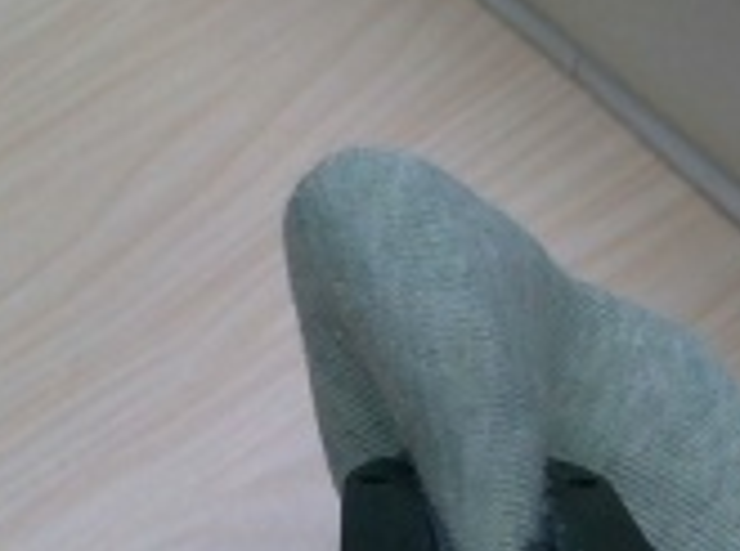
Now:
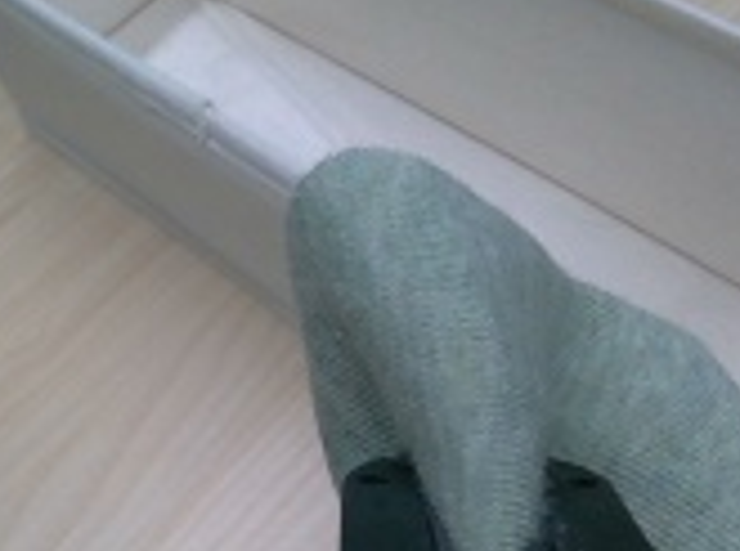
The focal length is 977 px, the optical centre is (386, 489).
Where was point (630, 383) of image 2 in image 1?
moved
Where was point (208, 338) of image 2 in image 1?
[389, 17]
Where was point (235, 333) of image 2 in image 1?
[422, 16]
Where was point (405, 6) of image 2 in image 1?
out of view
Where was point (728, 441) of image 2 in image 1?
moved
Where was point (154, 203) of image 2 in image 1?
out of view
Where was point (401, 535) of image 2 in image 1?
on the gripper
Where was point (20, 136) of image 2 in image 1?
out of view
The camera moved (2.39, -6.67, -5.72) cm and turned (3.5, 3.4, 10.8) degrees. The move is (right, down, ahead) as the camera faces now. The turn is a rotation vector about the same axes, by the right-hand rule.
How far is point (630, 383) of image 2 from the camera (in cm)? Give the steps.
In image 1: it moved, so can't triangulate
Estimated depth ≈ 14.6 cm
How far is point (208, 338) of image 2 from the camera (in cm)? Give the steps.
In image 1: (389, 17)
Lens distortion: small
Without the rotation = (389, 17) rotated by (-3.5, -3.4, -10.8) degrees = (251, 99)
Disparity in y = 99 − 338 = -239 px
Pixels from centre = 99 − 489 = -390 px
Depth = (focal length × move down − pixels from centre × move ahead) / disparity = (977 × (-6.67) − (-390) × (-5.72)) / (-239) = (-6516.59 − 2230.8) / (-239) = -8747.39 / (-239) = 36.6 cm
